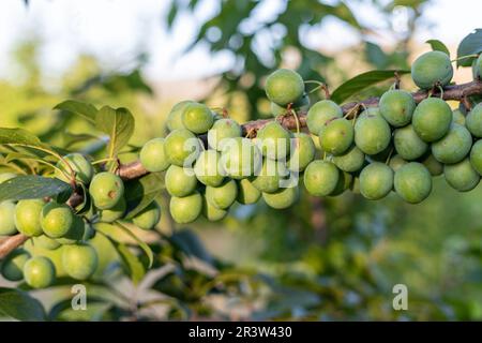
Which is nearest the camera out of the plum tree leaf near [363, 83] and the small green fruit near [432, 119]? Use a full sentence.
Between the plum tree leaf near [363, 83] and the small green fruit near [432, 119], the lens is nearest to the small green fruit.

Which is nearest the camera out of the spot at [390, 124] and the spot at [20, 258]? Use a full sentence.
Between the spot at [390, 124] and the spot at [20, 258], the lens is nearest to the spot at [390, 124].

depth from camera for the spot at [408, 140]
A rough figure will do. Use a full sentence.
The distance between the lens and the spot at [408, 140] is 53 centimeters.

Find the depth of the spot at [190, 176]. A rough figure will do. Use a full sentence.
In this image, the depth of the spot at [190, 176] is roughly 53 centimeters.

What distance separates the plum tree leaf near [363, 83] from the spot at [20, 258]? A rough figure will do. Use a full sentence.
The distance separating the plum tree leaf near [363, 83] and the spot at [20, 258] is roughly 25 centimeters.

